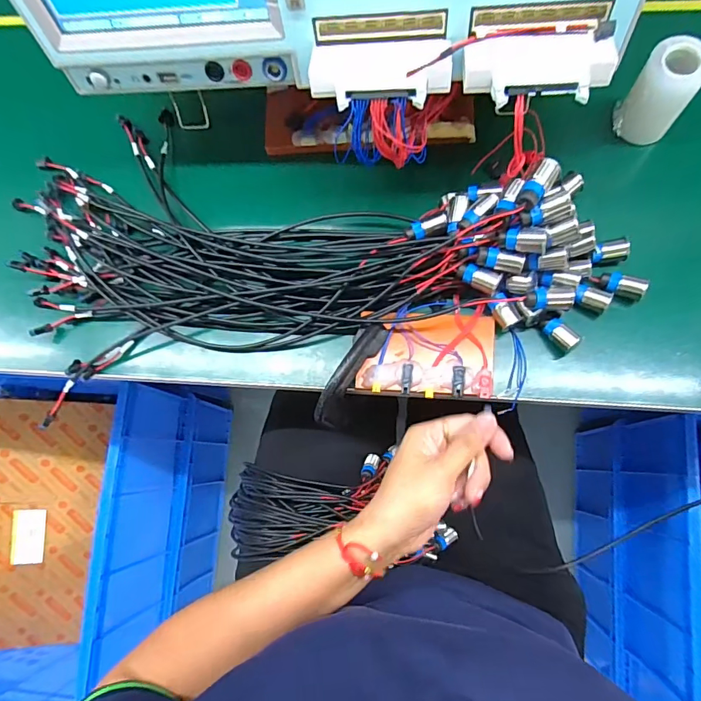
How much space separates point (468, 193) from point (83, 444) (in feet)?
2.744

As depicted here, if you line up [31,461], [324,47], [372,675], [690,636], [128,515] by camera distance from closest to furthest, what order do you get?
[372,675] < [324,47] < [690,636] < [128,515] < [31,461]

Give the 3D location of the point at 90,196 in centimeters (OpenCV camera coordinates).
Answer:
(-25.2, -14.7, 45.5)

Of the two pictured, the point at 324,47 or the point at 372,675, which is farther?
the point at 324,47

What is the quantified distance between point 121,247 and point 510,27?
36.4 cm

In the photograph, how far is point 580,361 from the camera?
0.366 metres

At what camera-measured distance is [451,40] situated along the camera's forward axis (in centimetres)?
32.3

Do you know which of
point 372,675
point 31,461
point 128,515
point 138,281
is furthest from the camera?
point 31,461

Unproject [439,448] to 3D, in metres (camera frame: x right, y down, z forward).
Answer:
(0.073, 0.081, 0.343)

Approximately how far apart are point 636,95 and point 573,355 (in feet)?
0.732

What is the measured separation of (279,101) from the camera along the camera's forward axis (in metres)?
0.452

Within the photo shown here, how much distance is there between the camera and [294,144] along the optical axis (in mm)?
447

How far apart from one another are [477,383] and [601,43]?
0.799 feet

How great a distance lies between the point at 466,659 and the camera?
22.9cm

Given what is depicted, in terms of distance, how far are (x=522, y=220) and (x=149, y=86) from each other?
0.313m

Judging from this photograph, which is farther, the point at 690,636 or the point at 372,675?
the point at 690,636

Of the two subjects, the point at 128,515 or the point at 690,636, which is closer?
the point at 690,636

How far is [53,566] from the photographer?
0.816 meters

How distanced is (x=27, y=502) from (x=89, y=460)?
123mm

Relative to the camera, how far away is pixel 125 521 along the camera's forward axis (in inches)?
28.85

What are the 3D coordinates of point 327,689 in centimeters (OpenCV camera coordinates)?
(-1.1, 17.4, 20.6)

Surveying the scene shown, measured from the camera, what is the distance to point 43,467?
828 millimetres

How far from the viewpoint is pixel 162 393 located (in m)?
0.841
